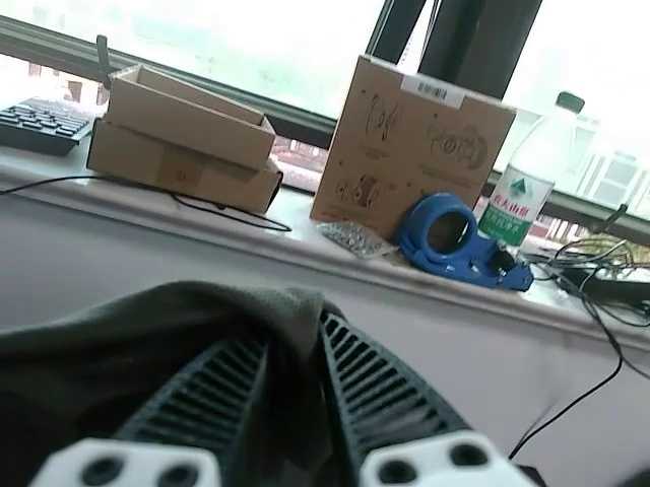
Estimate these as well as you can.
**Question:** Give the depth of the point at (x=466, y=442) relative to the camera. Use inches. No need to be exact. Digits only.
**Answer:** 3

**Question:** Give the depth of the point at (x=473, y=71) relative to the camera. Use inches. No need to be exact. Digits only.
**Answer:** 25

**Question:** Give the depth of the point at (x=456, y=158) relative to the camera. Use inches. No need to be exact. Digits only.
**Answer:** 22

